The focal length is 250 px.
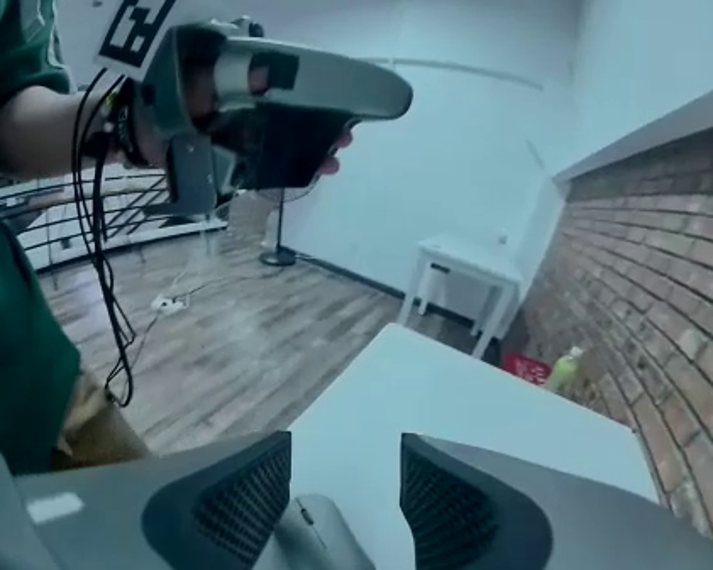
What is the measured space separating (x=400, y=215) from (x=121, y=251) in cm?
273.6

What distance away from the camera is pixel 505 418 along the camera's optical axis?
338mm

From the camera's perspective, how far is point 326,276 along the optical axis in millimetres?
2521

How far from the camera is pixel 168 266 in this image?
1.944 m

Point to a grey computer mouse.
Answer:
(326, 552)

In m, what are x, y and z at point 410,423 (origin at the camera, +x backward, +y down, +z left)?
(-0.305, 0.183, -0.073)

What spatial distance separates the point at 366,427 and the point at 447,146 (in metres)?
2.187

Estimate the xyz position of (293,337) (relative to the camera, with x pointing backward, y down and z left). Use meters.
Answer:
(-1.519, 0.320, 0.386)

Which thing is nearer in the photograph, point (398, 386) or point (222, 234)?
point (398, 386)

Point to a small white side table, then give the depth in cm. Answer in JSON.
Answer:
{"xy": [466, 268], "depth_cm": 127.6}

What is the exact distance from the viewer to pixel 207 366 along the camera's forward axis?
1124mm

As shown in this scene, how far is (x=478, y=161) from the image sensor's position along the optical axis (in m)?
1.816

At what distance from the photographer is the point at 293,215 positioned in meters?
2.765

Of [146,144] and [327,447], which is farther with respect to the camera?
[327,447]

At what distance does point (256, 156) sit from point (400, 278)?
7.495 feet

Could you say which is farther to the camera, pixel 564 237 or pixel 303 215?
pixel 303 215

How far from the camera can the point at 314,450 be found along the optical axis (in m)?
0.245

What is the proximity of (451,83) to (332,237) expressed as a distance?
1756 millimetres

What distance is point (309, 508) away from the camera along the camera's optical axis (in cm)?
17.9

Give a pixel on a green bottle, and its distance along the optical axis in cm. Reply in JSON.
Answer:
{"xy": [564, 366], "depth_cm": 62.5}
